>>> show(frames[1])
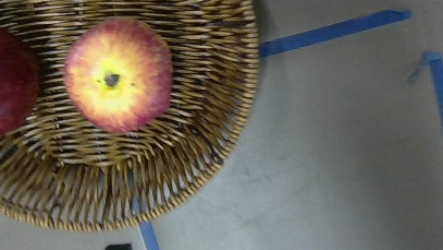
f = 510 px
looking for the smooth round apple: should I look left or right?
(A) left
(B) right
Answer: (A)
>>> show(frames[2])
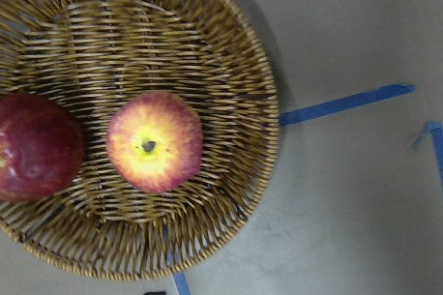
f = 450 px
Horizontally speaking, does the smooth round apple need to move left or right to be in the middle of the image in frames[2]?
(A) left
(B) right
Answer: (B)
